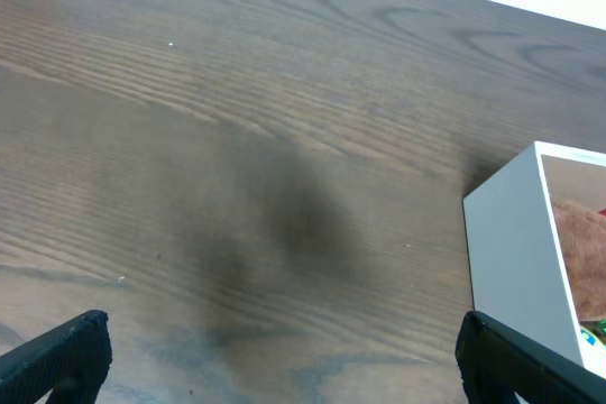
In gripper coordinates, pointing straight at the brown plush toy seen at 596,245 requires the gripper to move down.
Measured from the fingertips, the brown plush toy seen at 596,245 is 29.4 centimetres away.
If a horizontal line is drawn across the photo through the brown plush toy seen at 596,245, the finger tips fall below it.
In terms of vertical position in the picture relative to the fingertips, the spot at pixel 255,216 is further up.
